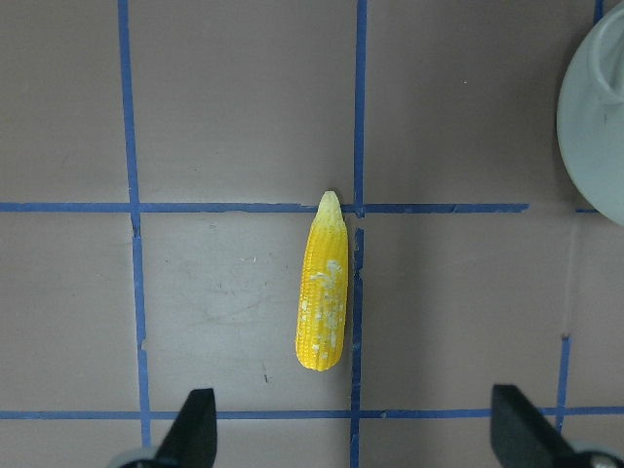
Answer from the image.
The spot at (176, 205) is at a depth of 0.48 m.
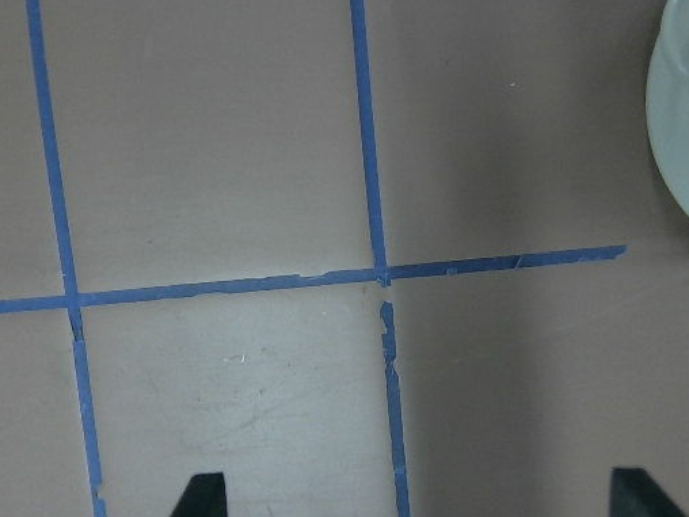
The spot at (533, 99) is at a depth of 0.46 m.
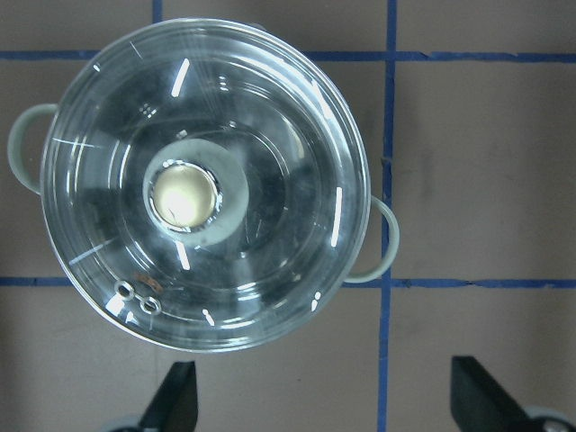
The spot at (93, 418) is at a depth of 0.47 m.
